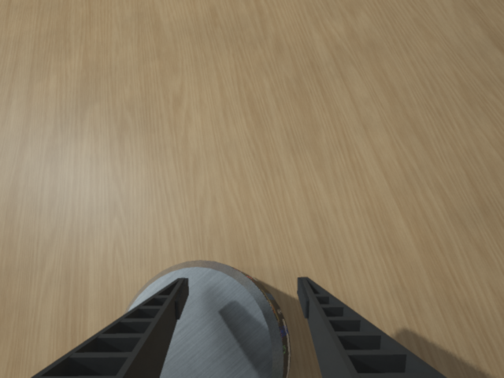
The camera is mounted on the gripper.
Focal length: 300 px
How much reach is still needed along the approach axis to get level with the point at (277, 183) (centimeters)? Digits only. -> 6.8
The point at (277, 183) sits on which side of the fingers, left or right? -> right
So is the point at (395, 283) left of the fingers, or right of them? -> right
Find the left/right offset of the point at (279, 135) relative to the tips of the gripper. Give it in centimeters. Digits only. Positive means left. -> -2.3
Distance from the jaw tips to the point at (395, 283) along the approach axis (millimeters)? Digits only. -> 21
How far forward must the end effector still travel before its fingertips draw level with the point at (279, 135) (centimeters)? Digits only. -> 8.7
